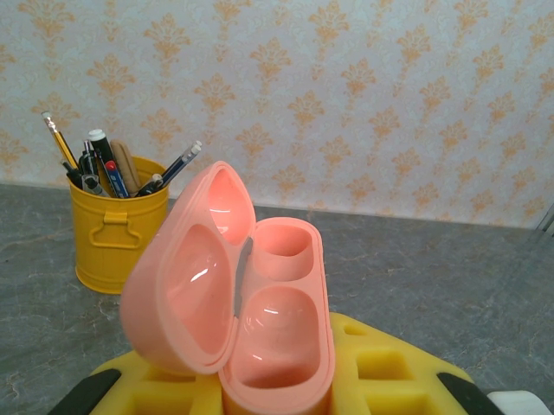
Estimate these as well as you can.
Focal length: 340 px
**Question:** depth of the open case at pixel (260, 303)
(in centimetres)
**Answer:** I'd estimate 7.4 centimetres.

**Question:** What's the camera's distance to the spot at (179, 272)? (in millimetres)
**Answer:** About 64 millimetres from the camera.

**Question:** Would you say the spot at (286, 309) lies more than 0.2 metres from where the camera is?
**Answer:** no

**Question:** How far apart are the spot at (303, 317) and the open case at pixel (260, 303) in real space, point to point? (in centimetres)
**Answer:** Roughly 1.0 centimetres.

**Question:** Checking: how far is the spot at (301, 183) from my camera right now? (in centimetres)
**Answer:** About 60.6 centimetres.

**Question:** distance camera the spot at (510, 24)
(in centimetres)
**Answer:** Close to 52.9 centimetres.

